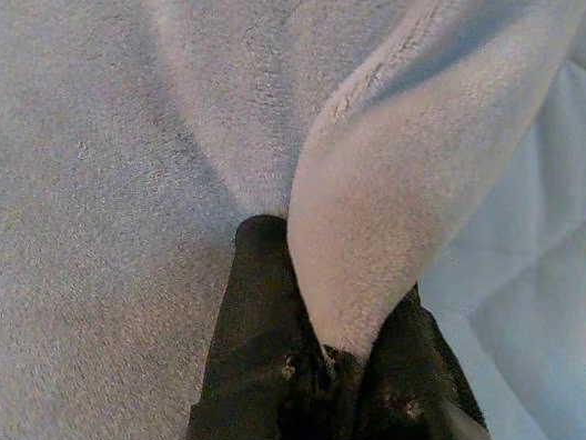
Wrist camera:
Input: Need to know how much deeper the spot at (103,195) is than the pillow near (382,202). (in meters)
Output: 0.032 m
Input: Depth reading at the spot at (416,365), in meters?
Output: 0.059 m
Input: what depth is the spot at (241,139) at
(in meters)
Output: 0.088 m
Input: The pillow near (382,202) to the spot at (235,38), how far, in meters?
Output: 0.043 m
